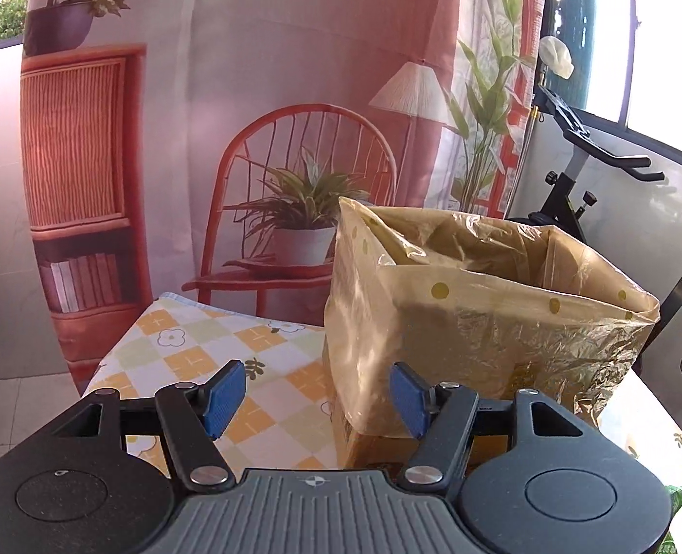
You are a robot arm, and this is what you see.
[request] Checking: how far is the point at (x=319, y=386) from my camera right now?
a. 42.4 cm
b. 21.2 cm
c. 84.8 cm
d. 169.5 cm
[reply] a. 42.4 cm
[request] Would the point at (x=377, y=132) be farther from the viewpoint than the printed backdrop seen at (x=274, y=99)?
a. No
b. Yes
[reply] b. Yes
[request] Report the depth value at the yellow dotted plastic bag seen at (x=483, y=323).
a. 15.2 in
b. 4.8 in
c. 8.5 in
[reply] c. 8.5 in
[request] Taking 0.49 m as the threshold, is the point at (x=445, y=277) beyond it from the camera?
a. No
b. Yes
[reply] a. No
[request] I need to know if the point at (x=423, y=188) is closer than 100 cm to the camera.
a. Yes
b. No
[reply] a. Yes
